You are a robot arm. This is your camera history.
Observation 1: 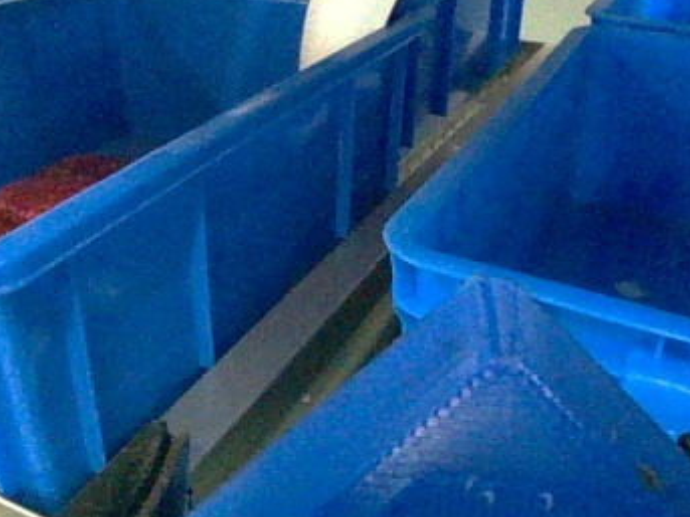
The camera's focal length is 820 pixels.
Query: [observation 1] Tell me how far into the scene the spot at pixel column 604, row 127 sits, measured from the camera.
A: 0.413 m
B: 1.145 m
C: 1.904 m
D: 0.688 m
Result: D
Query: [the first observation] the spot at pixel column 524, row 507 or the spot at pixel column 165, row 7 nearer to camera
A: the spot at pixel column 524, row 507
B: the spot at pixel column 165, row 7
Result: A
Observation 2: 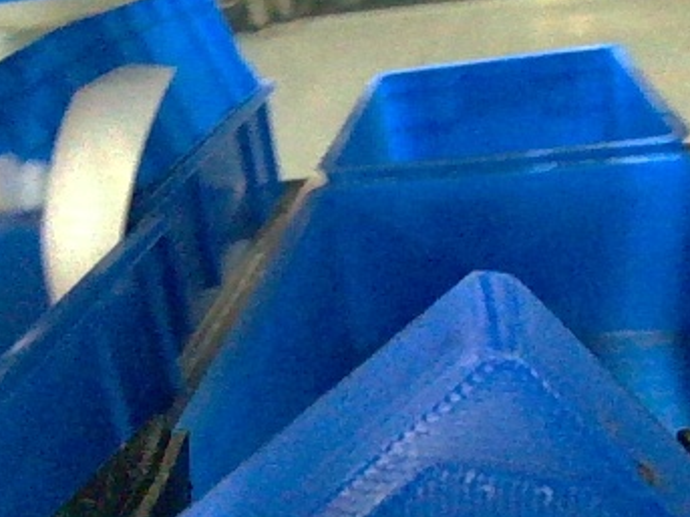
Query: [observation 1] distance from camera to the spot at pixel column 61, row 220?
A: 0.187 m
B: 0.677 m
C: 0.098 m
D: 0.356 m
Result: D
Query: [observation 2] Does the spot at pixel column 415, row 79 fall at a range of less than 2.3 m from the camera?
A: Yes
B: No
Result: A
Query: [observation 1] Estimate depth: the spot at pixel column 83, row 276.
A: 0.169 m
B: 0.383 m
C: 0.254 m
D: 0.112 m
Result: B
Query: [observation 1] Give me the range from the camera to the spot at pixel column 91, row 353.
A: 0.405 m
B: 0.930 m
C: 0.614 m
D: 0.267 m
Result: A
